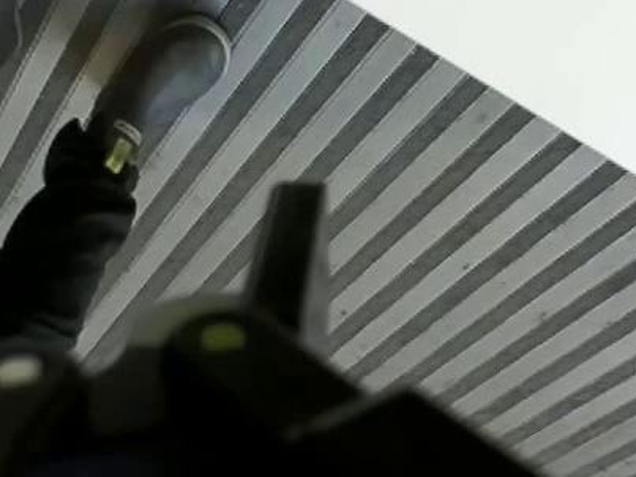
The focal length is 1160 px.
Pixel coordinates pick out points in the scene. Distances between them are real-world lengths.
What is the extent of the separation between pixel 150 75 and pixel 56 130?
266 mm

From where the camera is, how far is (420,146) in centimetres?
159.9

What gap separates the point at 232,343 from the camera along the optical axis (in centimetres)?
11.7

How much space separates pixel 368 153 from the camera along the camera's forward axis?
1.645 metres

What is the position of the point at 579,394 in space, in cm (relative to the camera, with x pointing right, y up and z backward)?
(44.9, -26.4, -198.4)

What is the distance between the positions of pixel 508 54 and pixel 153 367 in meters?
0.289

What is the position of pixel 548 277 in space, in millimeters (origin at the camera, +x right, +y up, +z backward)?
(353, -59, -1760)

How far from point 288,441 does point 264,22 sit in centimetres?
142.5

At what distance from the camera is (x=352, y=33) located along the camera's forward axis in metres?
1.465

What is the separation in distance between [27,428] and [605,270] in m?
1.669

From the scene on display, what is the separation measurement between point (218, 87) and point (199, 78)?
0.054m

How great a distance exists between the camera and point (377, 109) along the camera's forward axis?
1.564 m

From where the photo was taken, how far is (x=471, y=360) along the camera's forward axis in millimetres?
1991

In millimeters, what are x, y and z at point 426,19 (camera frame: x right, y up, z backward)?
(37, 74, -388)

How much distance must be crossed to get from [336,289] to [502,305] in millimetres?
275

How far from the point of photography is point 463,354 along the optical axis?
6.503 ft

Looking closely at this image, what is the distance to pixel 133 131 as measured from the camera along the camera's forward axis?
158.5 cm

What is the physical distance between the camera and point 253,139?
5.525ft
